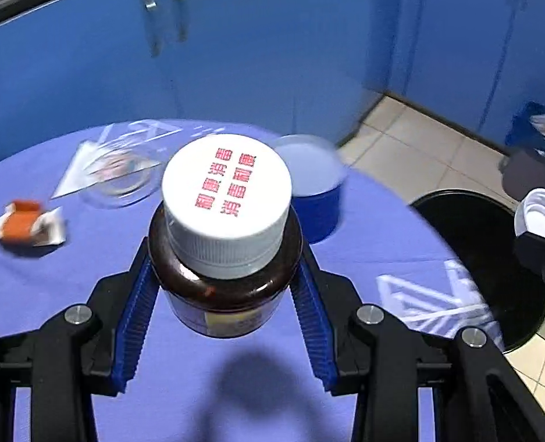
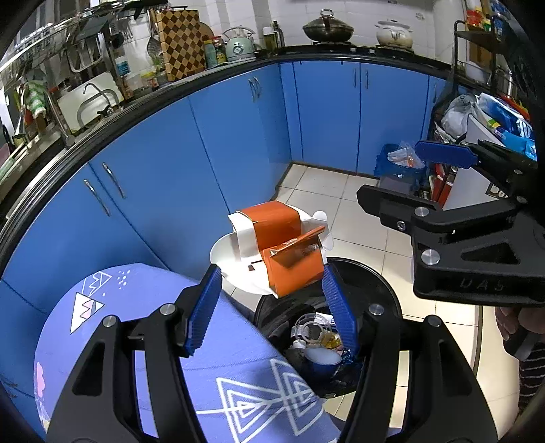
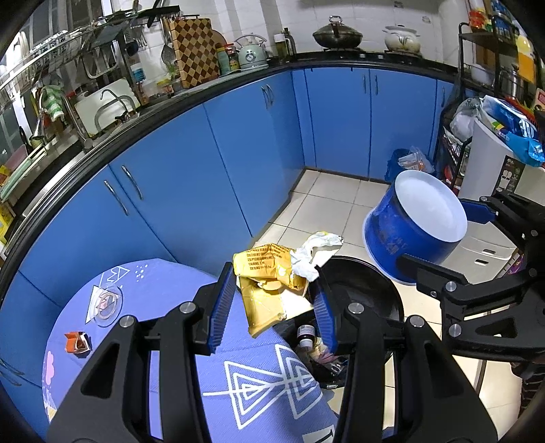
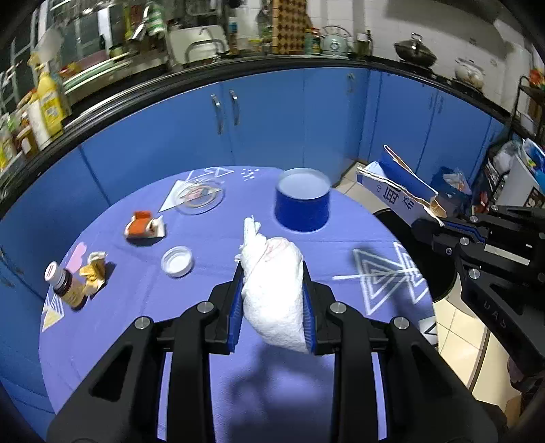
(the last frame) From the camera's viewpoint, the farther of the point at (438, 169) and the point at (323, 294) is the point at (438, 169).
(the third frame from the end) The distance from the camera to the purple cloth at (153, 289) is 257 millimeters.
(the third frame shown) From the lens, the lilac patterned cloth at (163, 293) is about 279 millimeters away.
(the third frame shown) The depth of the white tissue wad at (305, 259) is 91 millimeters.
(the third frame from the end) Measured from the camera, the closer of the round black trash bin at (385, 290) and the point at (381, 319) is the point at (381, 319).
